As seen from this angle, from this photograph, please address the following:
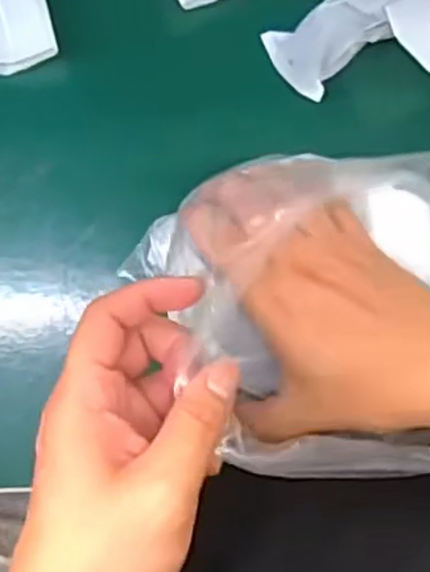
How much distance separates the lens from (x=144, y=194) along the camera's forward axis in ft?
1.75

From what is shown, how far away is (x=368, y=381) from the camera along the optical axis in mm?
327

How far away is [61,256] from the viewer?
1.708ft

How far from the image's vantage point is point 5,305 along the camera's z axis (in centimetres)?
52.3

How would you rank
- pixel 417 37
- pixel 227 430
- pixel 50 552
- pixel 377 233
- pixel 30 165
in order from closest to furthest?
pixel 50 552, pixel 227 430, pixel 377 233, pixel 417 37, pixel 30 165

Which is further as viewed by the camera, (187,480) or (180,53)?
(180,53)

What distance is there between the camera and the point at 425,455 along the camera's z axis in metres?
0.33

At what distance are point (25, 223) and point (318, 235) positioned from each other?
249 mm

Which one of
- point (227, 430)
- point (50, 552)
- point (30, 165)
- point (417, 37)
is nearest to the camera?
point (50, 552)

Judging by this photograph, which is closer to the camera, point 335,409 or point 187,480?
point 187,480

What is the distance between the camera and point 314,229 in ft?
1.16

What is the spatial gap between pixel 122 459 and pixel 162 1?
0.38 metres

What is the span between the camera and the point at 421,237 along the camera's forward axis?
36.8cm

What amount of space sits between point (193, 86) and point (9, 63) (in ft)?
0.44

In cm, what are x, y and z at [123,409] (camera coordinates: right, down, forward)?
(-3.5, 4.7, 28.3)

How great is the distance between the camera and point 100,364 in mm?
274

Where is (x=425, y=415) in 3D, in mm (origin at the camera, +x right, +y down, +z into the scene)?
(88, 54, 324)

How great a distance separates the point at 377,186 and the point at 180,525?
0.638 ft

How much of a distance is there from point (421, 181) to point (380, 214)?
24 mm

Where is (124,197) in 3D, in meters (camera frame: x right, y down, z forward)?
(-0.065, -0.064, 0.530)

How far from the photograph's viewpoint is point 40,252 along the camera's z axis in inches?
20.50

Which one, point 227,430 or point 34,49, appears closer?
point 227,430

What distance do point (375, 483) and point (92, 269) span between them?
0.900 ft
